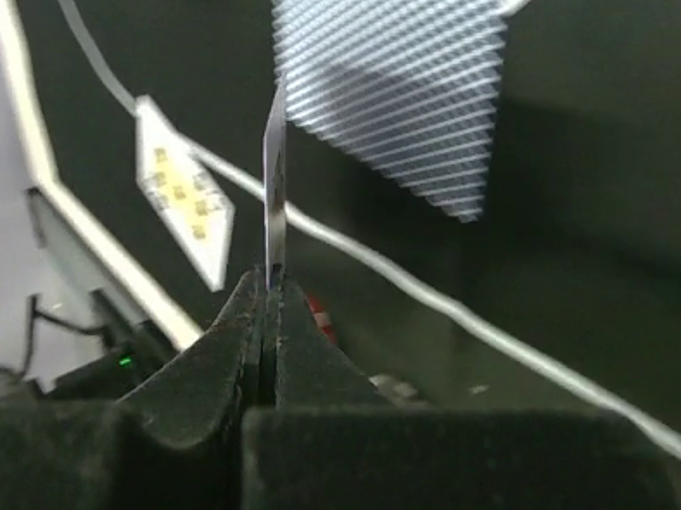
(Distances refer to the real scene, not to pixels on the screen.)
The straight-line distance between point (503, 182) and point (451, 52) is 1.3 inches.
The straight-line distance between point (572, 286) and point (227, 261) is 7.6 inches.
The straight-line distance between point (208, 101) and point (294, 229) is 2.7 inches.
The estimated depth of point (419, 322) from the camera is 8.3 inches.
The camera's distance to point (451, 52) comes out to 6.3 inches.
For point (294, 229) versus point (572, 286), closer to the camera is point (572, 286).
